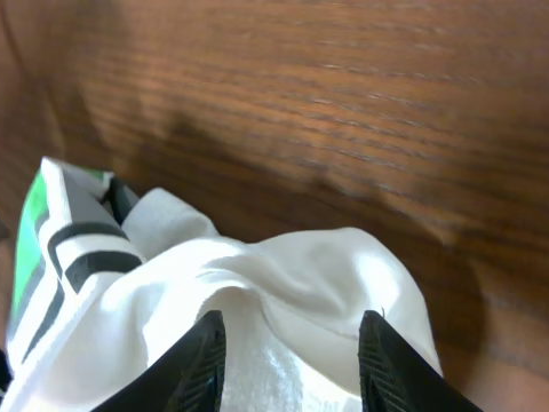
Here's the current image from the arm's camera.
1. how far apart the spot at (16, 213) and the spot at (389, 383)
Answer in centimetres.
25.4 cm
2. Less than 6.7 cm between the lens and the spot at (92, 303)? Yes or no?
no
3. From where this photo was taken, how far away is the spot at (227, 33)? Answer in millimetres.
165 mm
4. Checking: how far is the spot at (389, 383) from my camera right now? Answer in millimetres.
67 mm
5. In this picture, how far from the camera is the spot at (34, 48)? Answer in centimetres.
23.5 cm
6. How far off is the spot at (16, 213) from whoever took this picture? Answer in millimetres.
240 mm
